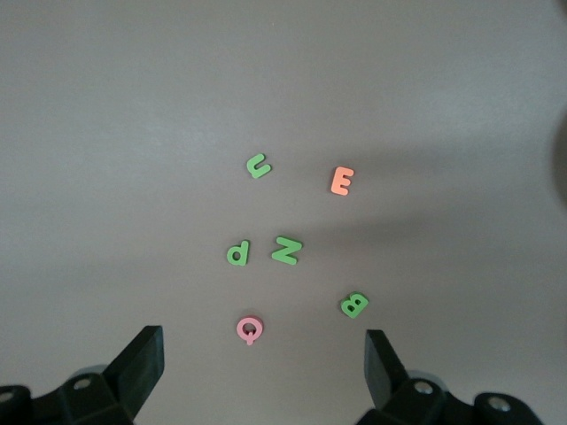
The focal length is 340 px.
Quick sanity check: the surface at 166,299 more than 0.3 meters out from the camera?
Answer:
yes
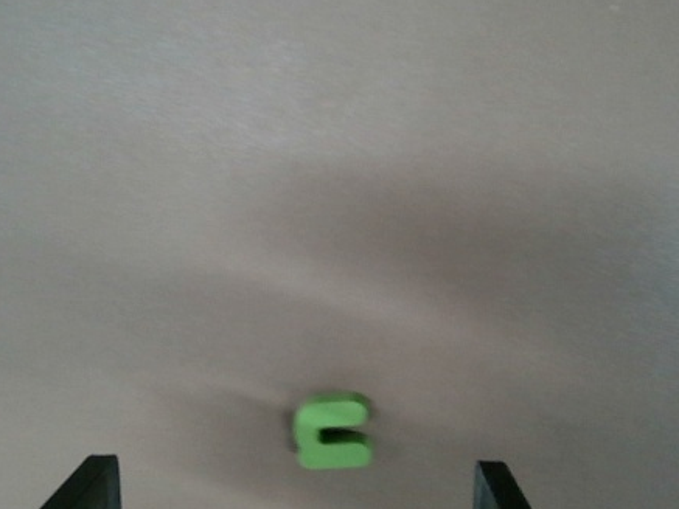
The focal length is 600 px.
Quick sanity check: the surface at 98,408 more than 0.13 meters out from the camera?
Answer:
yes
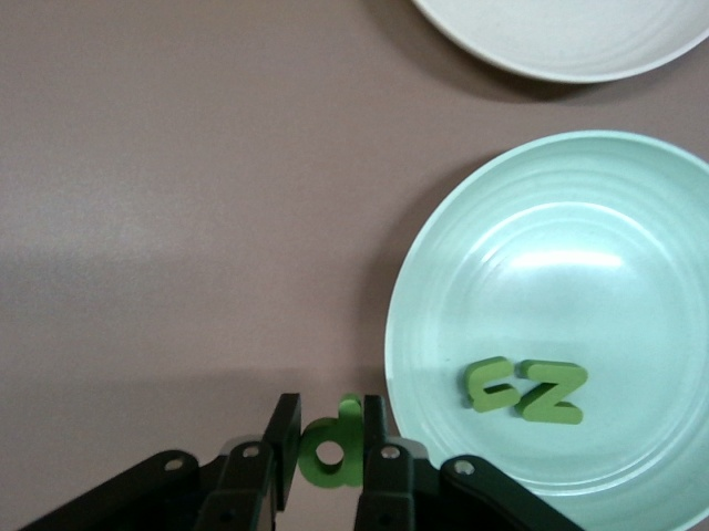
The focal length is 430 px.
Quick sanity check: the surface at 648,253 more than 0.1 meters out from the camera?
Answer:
yes
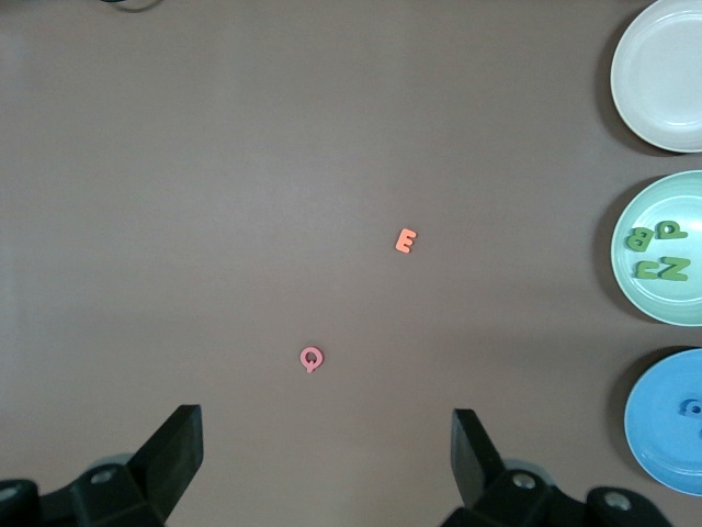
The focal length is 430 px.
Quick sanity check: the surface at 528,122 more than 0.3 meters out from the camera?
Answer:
yes
